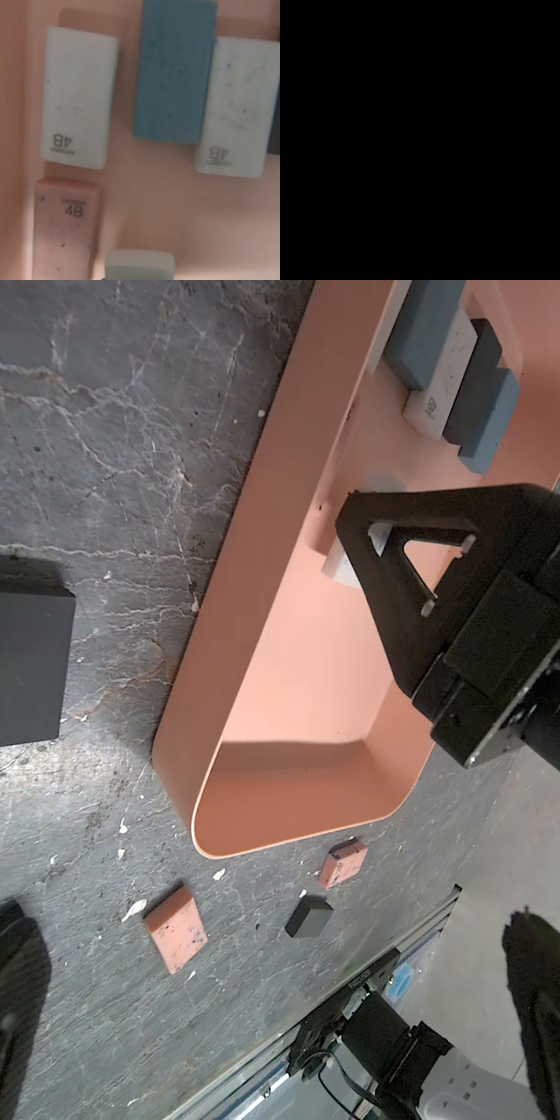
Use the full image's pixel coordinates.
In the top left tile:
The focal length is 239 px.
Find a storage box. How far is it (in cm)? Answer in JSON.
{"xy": [273, 241], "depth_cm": 10.8}
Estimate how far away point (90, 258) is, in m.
0.10
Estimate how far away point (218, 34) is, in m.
0.09
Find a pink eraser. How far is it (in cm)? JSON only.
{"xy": [66, 235], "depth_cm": 10.0}
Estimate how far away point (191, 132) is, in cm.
9.0
